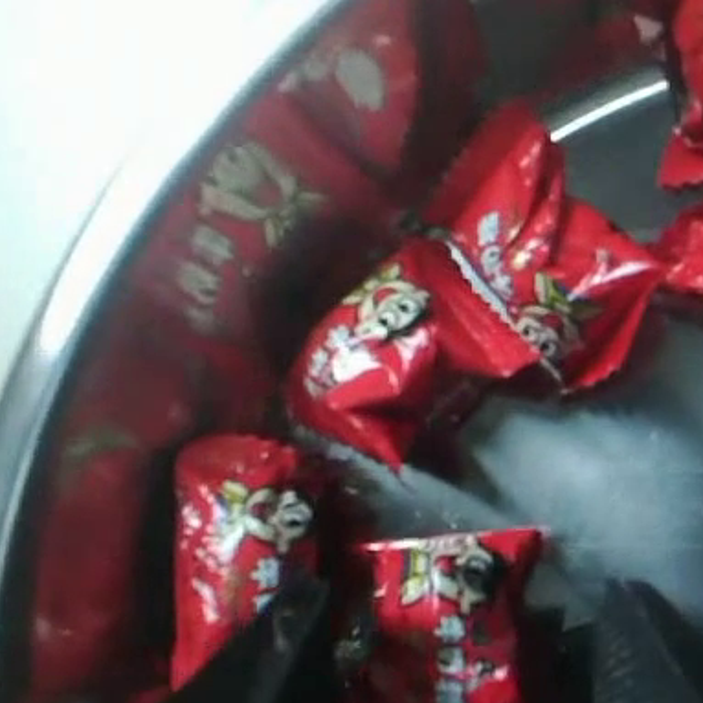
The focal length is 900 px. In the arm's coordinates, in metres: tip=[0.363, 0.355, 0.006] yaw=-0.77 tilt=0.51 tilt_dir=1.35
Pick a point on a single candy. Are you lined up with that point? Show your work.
Single candy: at (437, 685)
Spot straight below the gripper: (470, 642)
Offset right in the picture ≈ -0.004 m
Offset up in the picture ≈ -0.006 m
Picture right, in the arm's axes = (cos(yaw), sin(yaw)) = (cos(-0.77), sin(-0.77)) = (0.718, -0.696)
Picture up, in the arm's axes = (-sin(yaw), cos(yaw)) = (0.696, 0.718)
Move = offset right · picture right + offset up · picture up = -0.004 · (0.718, -0.696) + (-0.006) · (0.696, 0.718) = (-0.007, -0.002) m
Goal = tip + move = (0.363, 0.355) + (-0.007, -0.002) = (0.356, 0.353) m
Distance to move = √((-0.007)² + (-0.002)²) = 0.007 m
Lined up (within 0.02 m)? 0.007 < 0.02, so yes
